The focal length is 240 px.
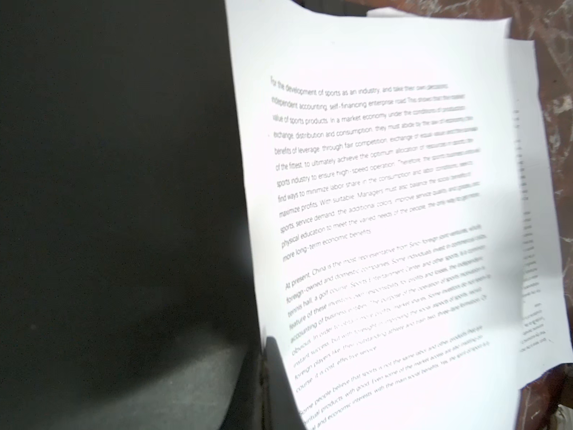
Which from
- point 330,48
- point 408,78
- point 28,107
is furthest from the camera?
point 408,78

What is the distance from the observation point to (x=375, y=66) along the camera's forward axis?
5.29 inches

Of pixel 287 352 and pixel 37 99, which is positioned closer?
pixel 37 99

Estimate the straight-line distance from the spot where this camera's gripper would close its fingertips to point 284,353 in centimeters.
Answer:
3.3

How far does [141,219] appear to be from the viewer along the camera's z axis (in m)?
0.096

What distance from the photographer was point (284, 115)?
11.1 cm

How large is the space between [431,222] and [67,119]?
18.9cm

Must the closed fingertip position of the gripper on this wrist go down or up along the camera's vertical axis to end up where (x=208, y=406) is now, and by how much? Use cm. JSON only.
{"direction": "down", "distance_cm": 3.3}

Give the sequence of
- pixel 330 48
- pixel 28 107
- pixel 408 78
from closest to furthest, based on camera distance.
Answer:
pixel 28 107, pixel 330 48, pixel 408 78

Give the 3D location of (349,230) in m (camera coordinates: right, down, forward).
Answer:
(0.033, 0.008, 0.131)

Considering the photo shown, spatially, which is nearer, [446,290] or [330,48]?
[330,48]

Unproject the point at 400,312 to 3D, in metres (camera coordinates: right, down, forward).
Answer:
(0.066, 0.053, 0.148)

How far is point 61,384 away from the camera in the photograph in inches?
3.28

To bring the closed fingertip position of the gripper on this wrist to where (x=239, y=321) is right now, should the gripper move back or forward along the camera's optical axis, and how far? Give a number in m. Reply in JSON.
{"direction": "forward", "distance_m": 0.022}

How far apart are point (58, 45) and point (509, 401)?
1.126ft

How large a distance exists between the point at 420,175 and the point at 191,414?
167mm

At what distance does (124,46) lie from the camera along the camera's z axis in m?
0.094

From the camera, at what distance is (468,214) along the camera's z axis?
169 mm

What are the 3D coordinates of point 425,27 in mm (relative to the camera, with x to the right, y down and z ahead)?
(82, -104, 151)

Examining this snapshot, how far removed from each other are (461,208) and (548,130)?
17.4 cm

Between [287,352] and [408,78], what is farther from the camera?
[408,78]

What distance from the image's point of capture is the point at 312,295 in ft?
0.410

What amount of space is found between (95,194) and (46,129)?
27 millimetres

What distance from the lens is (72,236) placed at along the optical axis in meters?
0.085

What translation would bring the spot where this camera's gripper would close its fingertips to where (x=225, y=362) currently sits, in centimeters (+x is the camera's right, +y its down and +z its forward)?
(-1.9, 1.5, 1.9)

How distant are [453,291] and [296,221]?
4.72 inches

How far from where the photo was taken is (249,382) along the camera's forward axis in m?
0.069
